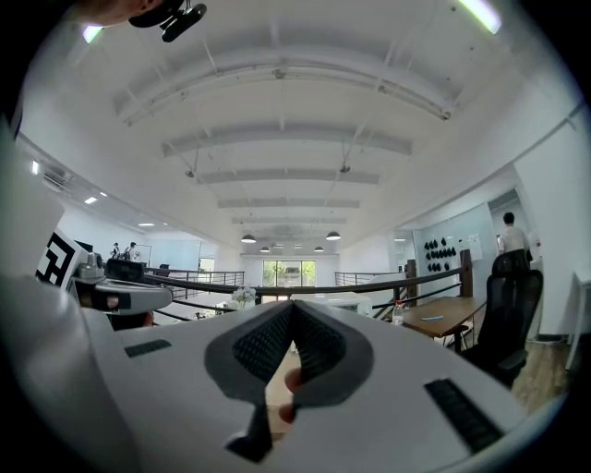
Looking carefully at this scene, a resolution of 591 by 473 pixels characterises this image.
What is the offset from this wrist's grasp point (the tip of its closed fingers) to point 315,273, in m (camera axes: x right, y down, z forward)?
(0.963, 2.042, 6.965)

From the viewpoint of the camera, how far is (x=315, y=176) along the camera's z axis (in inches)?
143.34

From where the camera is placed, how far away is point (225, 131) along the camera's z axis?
216.8 centimetres

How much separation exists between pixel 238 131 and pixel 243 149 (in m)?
0.52

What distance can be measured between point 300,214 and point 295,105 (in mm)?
4208

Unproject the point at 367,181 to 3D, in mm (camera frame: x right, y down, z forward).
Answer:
(2017, -1505, 3636)

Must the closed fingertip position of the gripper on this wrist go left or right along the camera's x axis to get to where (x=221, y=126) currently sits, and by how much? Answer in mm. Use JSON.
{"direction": "left", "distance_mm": 1412}

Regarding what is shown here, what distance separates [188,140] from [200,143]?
0.33 m

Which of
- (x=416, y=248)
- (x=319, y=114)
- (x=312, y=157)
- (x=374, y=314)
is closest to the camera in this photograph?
(x=319, y=114)

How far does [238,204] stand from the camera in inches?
192.33

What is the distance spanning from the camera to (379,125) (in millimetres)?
1957

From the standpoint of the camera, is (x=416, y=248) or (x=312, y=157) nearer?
(x=312, y=157)

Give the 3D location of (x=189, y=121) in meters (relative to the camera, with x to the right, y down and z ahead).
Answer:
(-1.978, -2.074, 1.762)

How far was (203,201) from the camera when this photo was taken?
4355 mm

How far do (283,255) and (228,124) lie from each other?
611.4 cm

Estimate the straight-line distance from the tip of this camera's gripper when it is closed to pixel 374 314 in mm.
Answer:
3223

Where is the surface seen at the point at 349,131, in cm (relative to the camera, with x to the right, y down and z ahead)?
(100.5, -195.6, 222.9)

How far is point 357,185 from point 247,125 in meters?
3.38

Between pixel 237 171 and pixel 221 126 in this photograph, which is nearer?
pixel 221 126

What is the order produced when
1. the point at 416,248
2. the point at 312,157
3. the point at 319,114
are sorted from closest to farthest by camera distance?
the point at 319,114 < the point at 312,157 < the point at 416,248

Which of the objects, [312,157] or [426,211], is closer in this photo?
[426,211]

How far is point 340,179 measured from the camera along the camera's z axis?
11.930 feet

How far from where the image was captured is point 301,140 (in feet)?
7.77

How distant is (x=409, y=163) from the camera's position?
2.46 metres

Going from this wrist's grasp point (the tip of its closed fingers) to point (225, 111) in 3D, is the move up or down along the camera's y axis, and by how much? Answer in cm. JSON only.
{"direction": "up", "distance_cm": 213.5}

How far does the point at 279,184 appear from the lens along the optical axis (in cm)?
411.3

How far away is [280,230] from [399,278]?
5.49 metres
